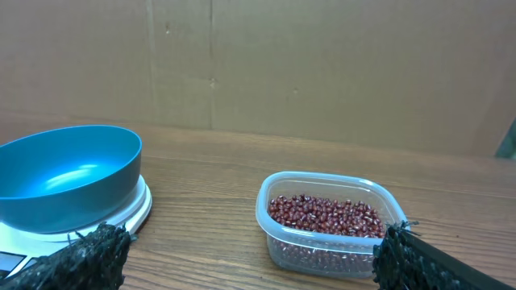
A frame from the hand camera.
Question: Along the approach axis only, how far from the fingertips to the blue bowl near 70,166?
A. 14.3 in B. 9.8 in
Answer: B.

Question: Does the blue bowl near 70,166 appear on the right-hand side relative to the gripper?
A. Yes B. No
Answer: B.

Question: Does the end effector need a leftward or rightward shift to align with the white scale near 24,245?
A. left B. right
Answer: A.

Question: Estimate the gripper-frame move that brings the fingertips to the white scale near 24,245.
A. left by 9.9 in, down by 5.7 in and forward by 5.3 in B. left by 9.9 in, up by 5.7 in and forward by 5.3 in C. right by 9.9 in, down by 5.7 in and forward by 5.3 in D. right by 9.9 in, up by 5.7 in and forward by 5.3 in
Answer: A.

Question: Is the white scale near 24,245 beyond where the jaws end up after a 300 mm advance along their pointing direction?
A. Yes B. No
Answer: B.

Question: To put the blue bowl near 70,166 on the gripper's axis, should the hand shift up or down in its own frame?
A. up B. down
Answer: B.

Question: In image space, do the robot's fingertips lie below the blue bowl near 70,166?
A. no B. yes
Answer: B.

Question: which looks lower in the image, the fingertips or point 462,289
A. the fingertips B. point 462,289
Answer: B.

